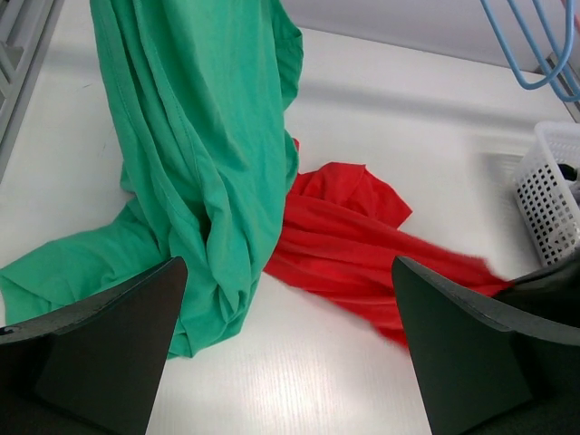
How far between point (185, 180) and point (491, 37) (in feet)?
2.614

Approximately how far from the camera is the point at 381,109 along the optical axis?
1.988ft

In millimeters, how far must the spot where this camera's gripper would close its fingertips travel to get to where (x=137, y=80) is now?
149

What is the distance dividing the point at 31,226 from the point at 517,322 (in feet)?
1.455

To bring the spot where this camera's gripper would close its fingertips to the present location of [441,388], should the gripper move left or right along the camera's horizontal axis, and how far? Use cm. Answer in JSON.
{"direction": "right", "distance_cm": 4.5}

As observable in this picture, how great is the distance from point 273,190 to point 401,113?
336 mm

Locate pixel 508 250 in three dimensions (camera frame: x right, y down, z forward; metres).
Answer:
(0.327, 0.041, 0.532)

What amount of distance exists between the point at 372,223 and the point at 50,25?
0.518 metres

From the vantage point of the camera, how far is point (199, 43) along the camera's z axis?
21.6 cm

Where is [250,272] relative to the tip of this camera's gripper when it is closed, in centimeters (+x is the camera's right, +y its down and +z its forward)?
(-4.0, 3.3, 21.2)

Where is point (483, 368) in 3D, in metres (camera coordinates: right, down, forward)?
(0.044, 0.033, 0.080)

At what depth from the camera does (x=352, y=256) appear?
1.335 feet

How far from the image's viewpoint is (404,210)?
47.3 centimetres

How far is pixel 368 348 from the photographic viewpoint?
40.9 centimetres

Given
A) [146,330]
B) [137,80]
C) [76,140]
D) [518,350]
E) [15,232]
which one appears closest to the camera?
[518,350]

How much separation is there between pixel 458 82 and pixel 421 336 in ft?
2.374

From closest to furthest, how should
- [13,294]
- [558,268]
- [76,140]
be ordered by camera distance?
[558,268] → [13,294] → [76,140]

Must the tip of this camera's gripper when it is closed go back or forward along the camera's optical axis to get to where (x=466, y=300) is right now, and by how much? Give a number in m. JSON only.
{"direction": "back", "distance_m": 0.054}

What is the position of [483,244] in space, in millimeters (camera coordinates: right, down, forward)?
(285, 31, 525)

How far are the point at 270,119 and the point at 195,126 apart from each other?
0.168 meters

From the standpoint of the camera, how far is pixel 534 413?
0.066 m

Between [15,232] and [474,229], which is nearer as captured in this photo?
[15,232]

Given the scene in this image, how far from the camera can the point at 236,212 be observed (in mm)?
328

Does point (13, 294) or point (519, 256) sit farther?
point (519, 256)

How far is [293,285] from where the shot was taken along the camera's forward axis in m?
0.413

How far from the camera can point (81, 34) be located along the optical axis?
1.676 ft

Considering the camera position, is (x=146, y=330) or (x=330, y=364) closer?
(x=146, y=330)
